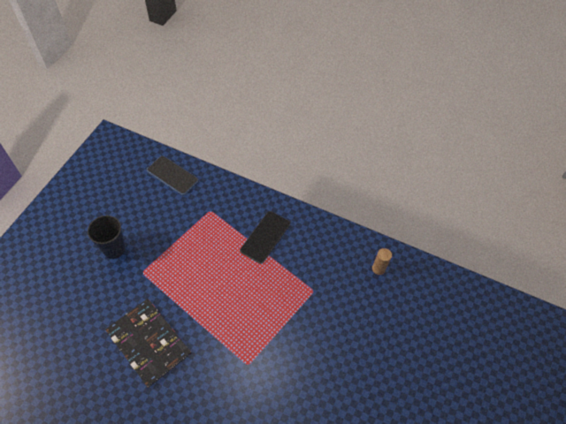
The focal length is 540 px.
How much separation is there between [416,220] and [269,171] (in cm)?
77.2

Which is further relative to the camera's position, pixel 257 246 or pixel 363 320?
pixel 257 246

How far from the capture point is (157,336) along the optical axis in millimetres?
1298

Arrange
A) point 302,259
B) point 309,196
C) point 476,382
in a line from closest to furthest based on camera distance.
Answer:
point 476,382
point 302,259
point 309,196

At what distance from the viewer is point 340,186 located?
2.70m

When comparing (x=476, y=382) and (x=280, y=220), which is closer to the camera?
(x=476, y=382)

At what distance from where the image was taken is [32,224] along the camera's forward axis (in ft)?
4.79

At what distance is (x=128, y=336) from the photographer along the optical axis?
4.246ft

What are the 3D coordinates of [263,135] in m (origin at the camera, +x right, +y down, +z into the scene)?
(-0.101, -0.407, 2.861)

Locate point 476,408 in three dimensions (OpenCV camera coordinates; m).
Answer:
(0.448, 0.456, 1.246)

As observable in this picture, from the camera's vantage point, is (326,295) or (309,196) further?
(309,196)

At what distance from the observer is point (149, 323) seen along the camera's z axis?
1.31 metres

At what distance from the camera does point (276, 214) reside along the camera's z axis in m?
1.49

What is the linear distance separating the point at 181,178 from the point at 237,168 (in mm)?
1203

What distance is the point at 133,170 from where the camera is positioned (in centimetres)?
156.8

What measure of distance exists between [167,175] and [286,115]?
1.49 meters

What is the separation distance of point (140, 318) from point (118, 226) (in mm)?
240

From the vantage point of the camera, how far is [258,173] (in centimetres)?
272.9

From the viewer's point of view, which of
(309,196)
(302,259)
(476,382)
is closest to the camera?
(476,382)

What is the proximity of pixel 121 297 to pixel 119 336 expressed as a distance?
107mm

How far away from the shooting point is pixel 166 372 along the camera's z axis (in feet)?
4.15

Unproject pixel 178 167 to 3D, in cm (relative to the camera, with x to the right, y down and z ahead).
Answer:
(-30.6, -13.0, 156.9)

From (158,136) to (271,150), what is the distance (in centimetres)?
59.8
